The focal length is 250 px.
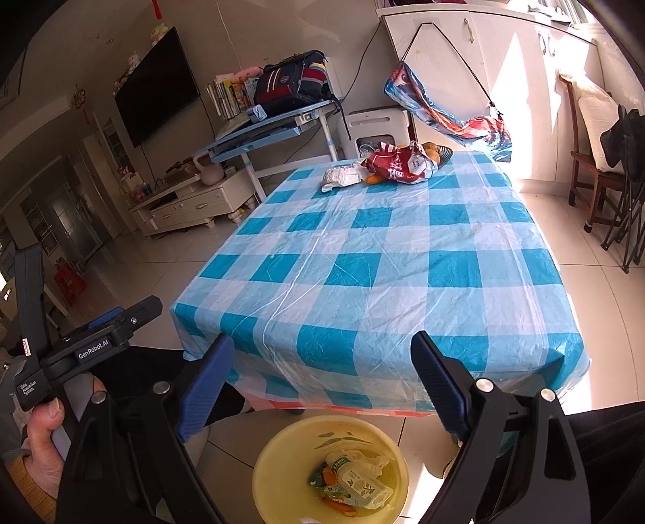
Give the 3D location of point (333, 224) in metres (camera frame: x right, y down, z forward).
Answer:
(0.016, -0.068, 0.365)

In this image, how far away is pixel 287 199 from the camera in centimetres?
49.8

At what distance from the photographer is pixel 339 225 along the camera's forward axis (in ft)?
1.17

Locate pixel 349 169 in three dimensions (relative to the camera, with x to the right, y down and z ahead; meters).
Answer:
(0.050, -0.188, 0.437)

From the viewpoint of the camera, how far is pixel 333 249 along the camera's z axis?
31.7 cm

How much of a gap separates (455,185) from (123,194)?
3.33m

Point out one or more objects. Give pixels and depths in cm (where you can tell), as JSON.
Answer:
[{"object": "crumpled white wrapper", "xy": [345, 175], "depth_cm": 43.4}, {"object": "orange fruit", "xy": [374, 178], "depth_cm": 42.4}, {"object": "yellow basin", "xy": [281, 455], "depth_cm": 31.0}, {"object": "red snack bag", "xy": [398, 163], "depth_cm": 40.0}, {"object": "clear plastic bottle", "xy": [357, 484]}]

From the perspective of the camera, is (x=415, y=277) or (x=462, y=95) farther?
(x=462, y=95)

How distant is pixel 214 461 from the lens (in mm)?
486

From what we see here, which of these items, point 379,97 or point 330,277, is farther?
point 379,97

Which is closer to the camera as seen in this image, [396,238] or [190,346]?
[396,238]

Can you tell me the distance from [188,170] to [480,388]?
1.90 metres

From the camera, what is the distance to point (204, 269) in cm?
38.0

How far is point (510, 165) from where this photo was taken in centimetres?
89.6

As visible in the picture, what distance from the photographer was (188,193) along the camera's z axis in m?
1.63

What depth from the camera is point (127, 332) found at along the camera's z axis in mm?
132

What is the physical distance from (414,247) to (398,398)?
0.556 feet

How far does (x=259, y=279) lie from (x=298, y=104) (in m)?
0.92
